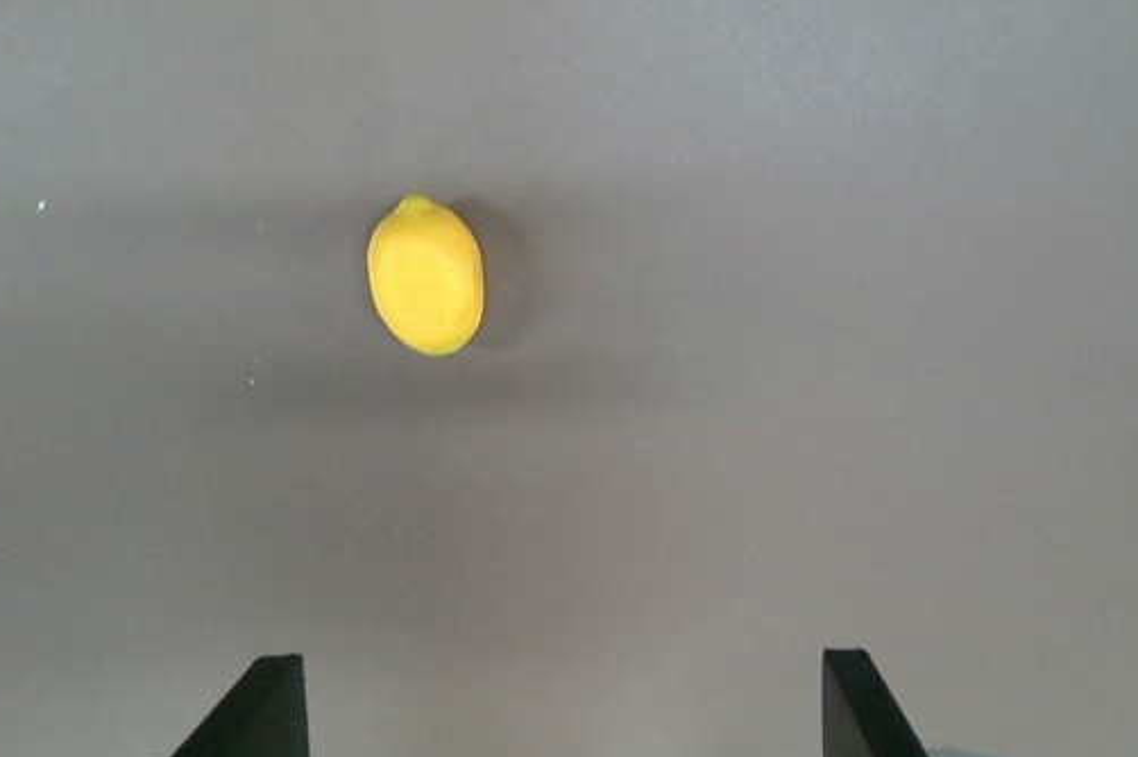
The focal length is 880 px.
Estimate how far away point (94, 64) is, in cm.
50.0
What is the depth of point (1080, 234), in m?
0.514
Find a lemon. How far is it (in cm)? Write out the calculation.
Position in the image: (427, 282)
Edges: (420, 195), (430, 354)
Apparent size = √((430 - 420)² + (354 - 195)²) = 159 px
Actual size ≈ 8.8 cm
Distance from the camera = focal length × actual size / apparent size = 880 × 8.8 / 159 = 48.7 cm
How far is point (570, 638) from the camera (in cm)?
59.0
